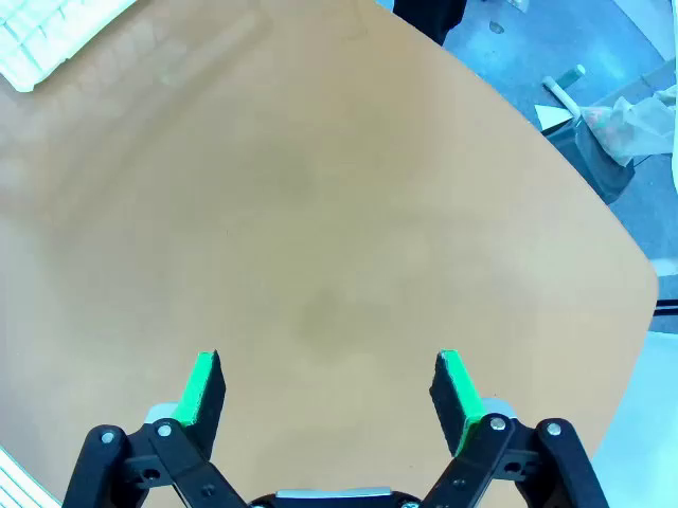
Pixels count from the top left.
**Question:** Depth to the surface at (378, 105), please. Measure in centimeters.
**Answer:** About 33.4 cm.

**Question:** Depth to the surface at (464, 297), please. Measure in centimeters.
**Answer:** About 32.7 cm.

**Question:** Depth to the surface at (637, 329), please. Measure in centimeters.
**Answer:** About 37.0 cm.

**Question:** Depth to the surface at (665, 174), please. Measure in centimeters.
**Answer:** About 151.6 cm.

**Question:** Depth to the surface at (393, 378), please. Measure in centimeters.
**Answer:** About 30.8 cm.

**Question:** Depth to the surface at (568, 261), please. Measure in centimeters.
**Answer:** About 35.5 cm.

